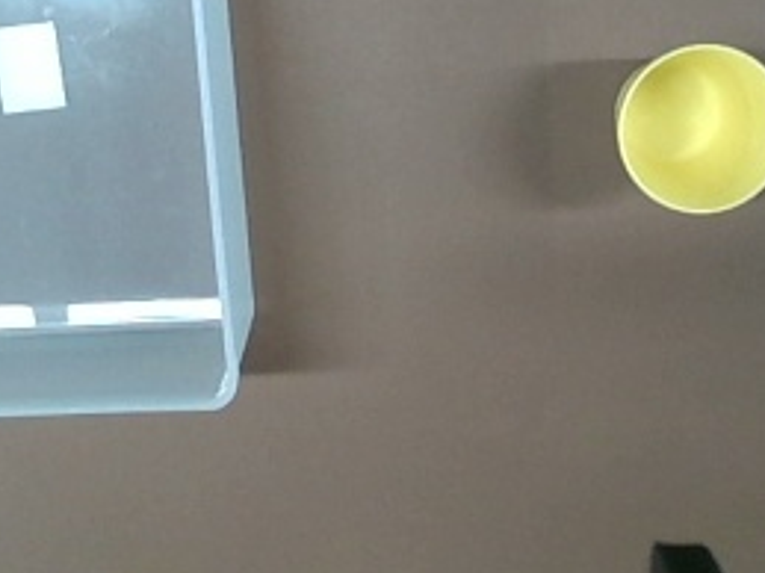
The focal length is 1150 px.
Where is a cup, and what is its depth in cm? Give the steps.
Position in the image: (704, 116)
Edges: (704, 45), (704, 214)
Size in pixels = 214 - 45 = 169 px
True size ~ 8.8 cm
Depth = focal length * true size / size in pixels = 1150 * 8.8 / 169 = 59.9 cm
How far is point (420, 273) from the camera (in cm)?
61.9
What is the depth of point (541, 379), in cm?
62.4
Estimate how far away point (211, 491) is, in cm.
64.4
